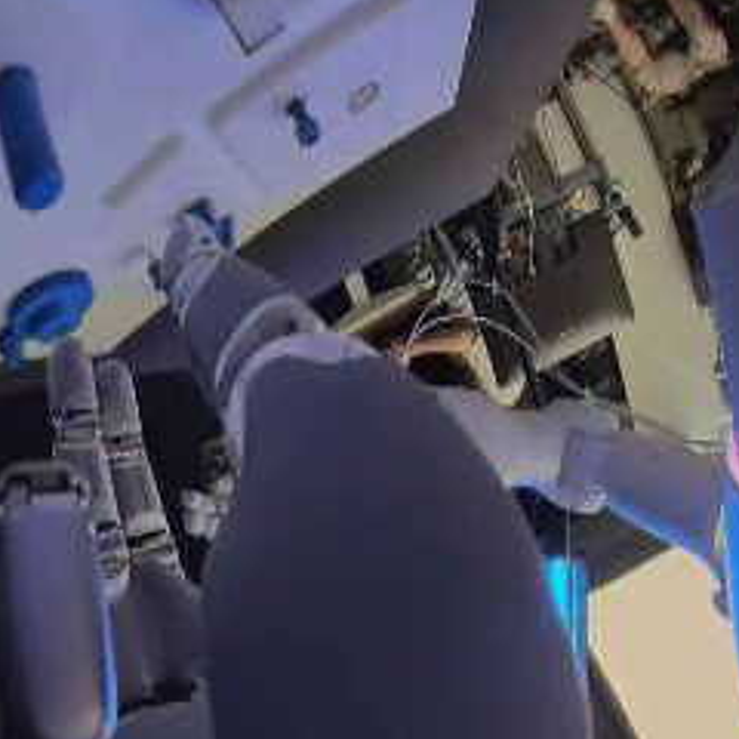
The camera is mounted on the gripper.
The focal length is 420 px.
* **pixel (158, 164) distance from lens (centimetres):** 19.0
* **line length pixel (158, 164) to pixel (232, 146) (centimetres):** 4.4
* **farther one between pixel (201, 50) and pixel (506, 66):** pixel (506, 66)
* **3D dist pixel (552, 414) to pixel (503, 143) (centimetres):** 28.0
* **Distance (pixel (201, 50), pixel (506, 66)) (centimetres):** 27.6
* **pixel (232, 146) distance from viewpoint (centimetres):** 21.8
